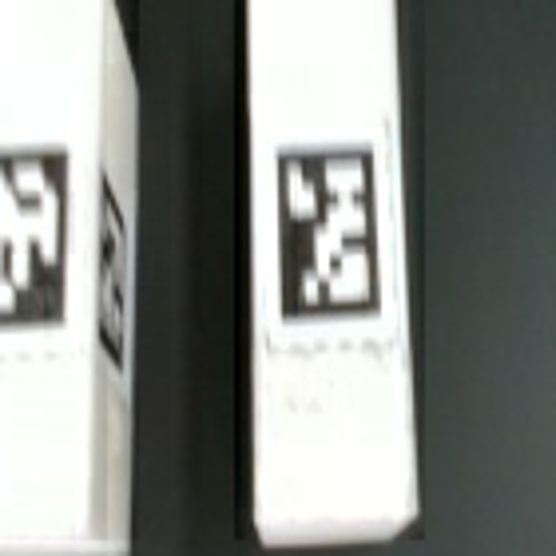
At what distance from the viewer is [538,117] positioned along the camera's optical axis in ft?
0.528

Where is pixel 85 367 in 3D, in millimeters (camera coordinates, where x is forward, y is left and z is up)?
(119, 35, -9)

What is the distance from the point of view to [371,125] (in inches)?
5.00

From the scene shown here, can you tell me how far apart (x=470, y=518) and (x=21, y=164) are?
105mm

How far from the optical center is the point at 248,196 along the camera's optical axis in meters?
0.157

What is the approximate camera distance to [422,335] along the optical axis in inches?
5.96

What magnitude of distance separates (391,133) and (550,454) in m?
0.062

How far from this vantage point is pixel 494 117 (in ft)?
0.528

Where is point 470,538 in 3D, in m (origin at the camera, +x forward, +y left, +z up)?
(0.143, -0.045, -0.034)

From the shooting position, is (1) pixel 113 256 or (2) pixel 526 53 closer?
(1) pixel 113 256

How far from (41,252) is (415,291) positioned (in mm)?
84

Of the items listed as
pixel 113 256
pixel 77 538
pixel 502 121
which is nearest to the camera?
pixel 77 538

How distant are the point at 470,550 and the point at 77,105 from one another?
0.101 meters

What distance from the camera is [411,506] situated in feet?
0.373

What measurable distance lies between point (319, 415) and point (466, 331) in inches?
2.08

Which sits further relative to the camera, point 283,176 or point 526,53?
point 526,53

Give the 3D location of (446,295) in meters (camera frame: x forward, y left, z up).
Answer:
(0.153, -0.042, -0.002)

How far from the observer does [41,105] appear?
12.8 cm

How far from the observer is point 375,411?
0.116 m

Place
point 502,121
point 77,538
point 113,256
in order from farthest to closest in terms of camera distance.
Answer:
point 502,121 → point 113,256 → point 77,538

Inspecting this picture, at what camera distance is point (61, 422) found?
0.117 m
